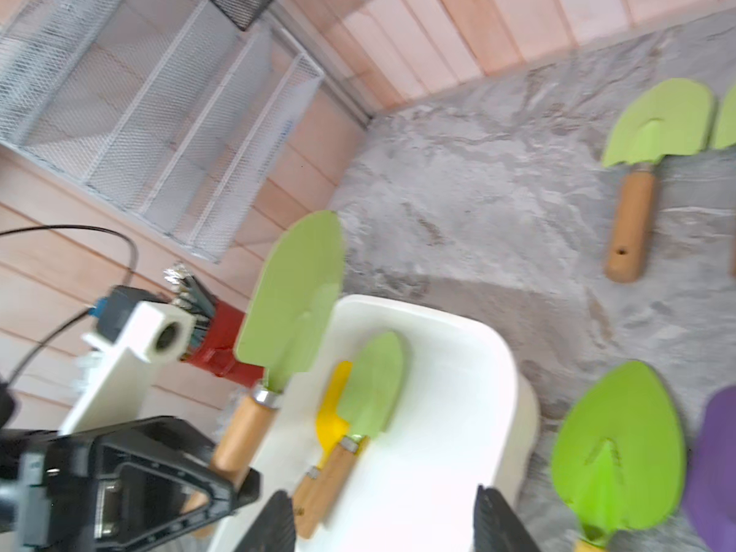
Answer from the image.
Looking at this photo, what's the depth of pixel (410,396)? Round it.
Somewhere near 0.39 meters.
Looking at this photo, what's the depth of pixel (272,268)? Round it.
Somewhere near 0.23 meters.
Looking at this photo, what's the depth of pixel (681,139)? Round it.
Somewhere near 0.30 meters.
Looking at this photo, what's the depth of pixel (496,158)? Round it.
Somewhere near 0.47 meters.
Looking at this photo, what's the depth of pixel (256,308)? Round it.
Somewhere near 0.23 meters.
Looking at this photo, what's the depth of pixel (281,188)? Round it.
Somewhere near 0.76 meters.
